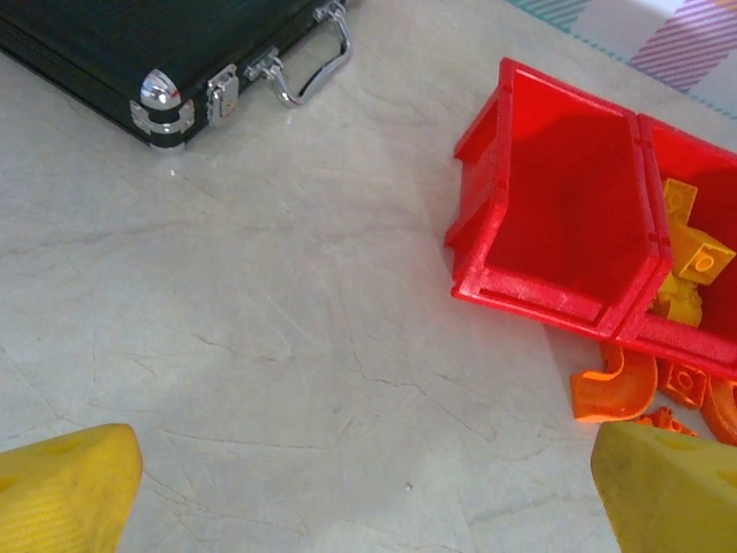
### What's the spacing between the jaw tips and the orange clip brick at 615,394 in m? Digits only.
0.289

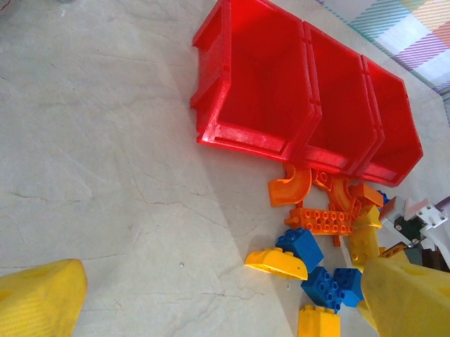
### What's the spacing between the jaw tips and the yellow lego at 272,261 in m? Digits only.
0.203

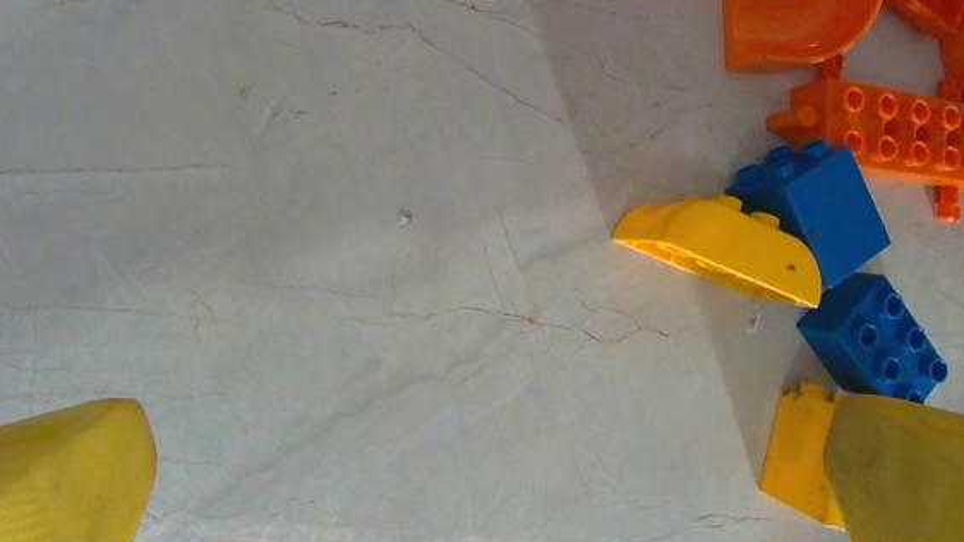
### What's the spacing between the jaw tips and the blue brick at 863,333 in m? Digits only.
0.201

